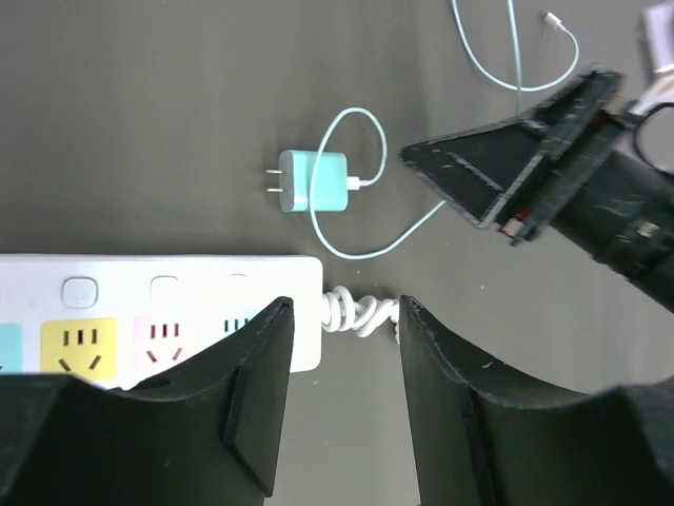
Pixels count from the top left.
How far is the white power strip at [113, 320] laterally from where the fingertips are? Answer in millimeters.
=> Best guess: 127 mm left.
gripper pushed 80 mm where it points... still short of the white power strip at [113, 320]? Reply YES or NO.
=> NO
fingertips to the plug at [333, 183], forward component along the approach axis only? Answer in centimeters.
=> Close to 14.5 cm.
